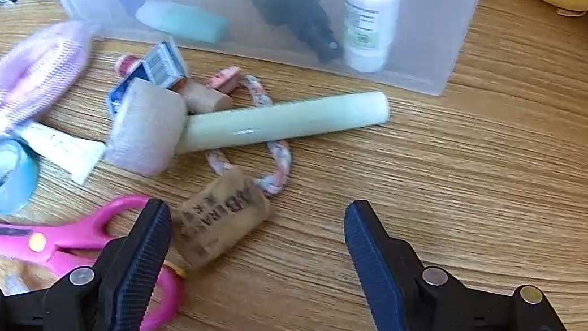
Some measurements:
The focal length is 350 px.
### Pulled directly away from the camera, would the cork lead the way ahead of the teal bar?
no

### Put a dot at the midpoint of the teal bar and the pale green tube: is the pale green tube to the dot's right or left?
right

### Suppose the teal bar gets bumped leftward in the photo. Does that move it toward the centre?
no

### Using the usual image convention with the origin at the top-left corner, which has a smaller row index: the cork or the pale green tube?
the pale green tube

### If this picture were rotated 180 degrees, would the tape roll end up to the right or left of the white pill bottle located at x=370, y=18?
right

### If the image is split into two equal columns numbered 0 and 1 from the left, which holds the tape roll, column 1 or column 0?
column 0

